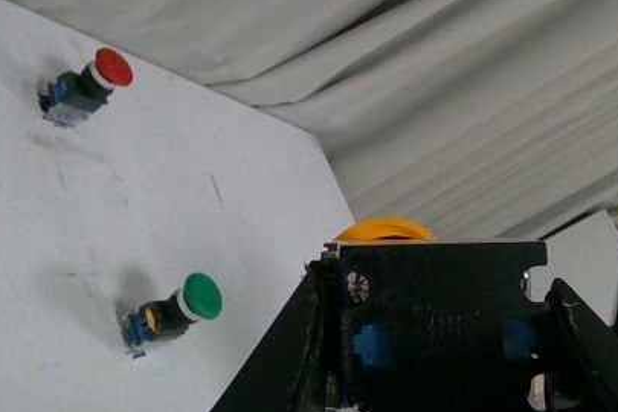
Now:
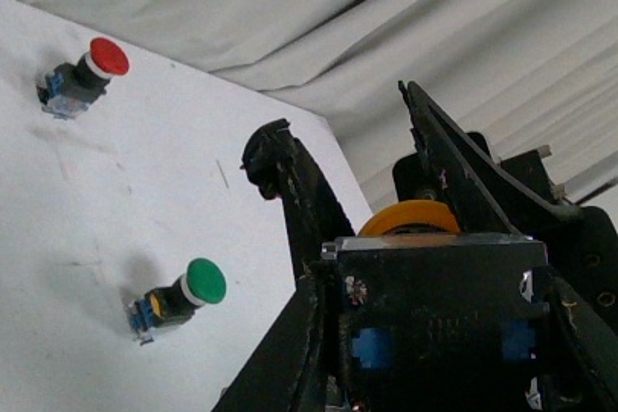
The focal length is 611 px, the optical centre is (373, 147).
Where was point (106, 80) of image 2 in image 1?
[109, 90]
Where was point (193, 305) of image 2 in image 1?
[188, 320]
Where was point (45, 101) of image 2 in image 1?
[45, 109]
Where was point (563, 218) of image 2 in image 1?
moved
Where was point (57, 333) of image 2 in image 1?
[51, 344]
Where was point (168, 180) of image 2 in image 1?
[164, 193]
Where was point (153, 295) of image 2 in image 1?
[148, 308]
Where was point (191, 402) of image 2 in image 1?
out of view
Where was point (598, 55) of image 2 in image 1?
[587, 85]
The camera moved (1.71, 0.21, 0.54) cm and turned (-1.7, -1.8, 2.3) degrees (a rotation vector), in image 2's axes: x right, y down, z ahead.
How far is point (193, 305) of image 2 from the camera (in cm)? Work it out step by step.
In image 1: (188, 320)
Lens distortion: small
Without the rotation = (188, 320) rotated by (1.7, 1.8, -2.3) degrees = (217, 306)
Parallax in x = 217 − 193 = 24 px
Pixels from centre = 217 − 373 = -156 px
Depth = (focal length × move right − pixels from centre × move ahead) / parallax = (611 × 1.71 − (-156) × 0.54) / 24 = (1044.81 − (-84.24)) / 24 = 1129.05 / 24 = 47.0 cm
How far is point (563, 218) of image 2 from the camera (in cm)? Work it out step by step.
In image 1: it moved, so can't triangulate
Depth ≈ 16.8 cm
